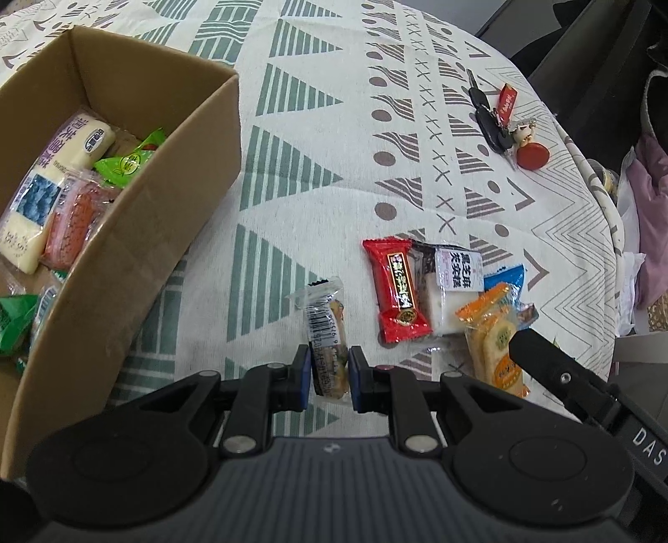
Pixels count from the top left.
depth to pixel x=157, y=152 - 9.1 cm
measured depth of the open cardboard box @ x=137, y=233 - 10.3 cm
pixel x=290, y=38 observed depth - 24.8 cm
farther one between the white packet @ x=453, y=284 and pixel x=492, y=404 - the white packet @ x=453, y=284
